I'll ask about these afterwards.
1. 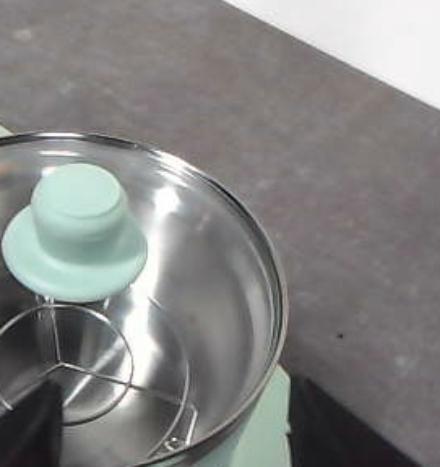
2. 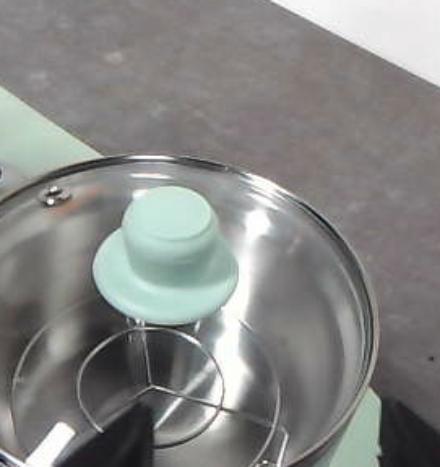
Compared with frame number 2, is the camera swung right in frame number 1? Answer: Yes.
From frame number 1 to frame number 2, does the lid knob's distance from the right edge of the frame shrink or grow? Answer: Shrink.
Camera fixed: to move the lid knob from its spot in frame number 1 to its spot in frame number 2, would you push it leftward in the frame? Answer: No.
